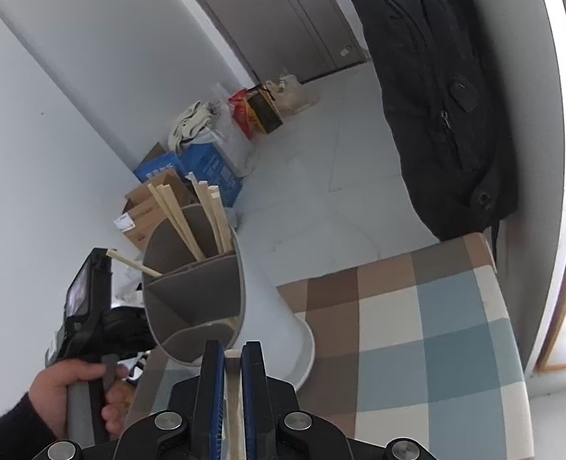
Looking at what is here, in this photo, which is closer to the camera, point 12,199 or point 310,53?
point 12,199

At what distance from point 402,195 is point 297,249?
39.2cm

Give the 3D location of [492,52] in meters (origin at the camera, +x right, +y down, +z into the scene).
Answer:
(0.240, -0.201, 0.300)

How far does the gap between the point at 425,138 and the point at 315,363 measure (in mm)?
286

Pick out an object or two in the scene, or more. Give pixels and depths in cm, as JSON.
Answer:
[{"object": "white divided utensil holder", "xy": [269, 316], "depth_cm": 27.9}]

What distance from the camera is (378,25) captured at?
12.48 inches

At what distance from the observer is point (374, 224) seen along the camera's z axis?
1.066 m

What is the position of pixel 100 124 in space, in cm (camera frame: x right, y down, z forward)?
(-77.5, -47.8, 131.1)

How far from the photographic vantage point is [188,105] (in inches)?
74.08

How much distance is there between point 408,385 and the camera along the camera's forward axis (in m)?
0.265

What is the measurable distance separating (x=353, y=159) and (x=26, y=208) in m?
1.248

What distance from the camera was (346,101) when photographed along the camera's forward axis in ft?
6.048

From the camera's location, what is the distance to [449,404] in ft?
0.767

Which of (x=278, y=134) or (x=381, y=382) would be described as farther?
(x=278, y=134)

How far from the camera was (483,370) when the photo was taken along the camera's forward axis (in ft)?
0.782

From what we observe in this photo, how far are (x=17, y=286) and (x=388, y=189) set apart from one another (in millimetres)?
1280

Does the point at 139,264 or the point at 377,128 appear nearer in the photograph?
the point at 139,264

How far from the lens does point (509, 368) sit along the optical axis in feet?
0.739
